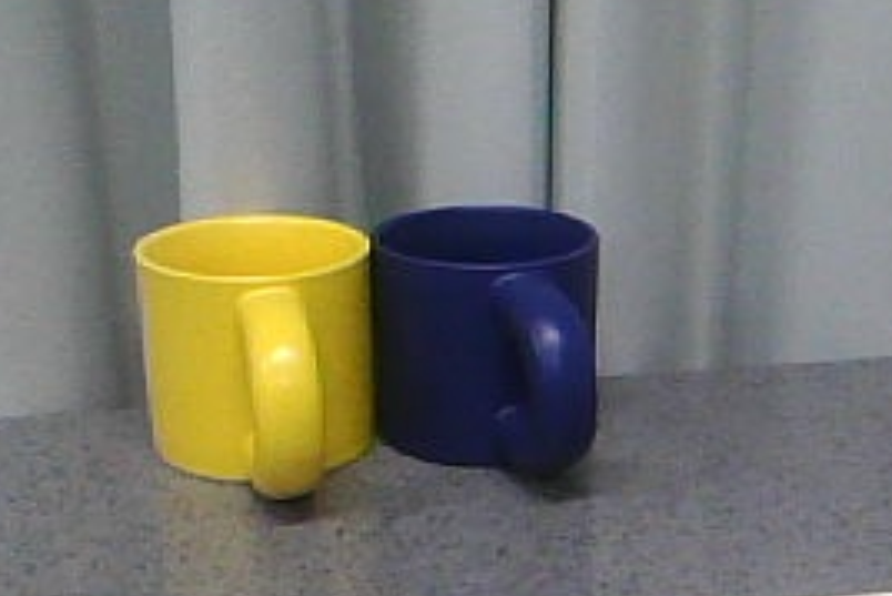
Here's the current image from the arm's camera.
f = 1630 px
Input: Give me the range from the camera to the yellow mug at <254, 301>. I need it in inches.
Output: 22.8 inches
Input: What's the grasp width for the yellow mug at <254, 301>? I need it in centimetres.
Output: 8.3 centimetres
